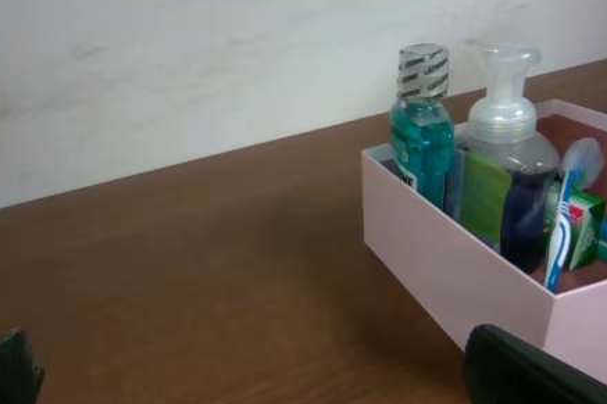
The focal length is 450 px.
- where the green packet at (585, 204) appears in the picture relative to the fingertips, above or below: above
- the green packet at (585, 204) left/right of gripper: right
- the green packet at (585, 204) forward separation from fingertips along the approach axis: 8.3 inches
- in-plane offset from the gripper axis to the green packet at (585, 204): 9.2 inches right and 3.0 inches down
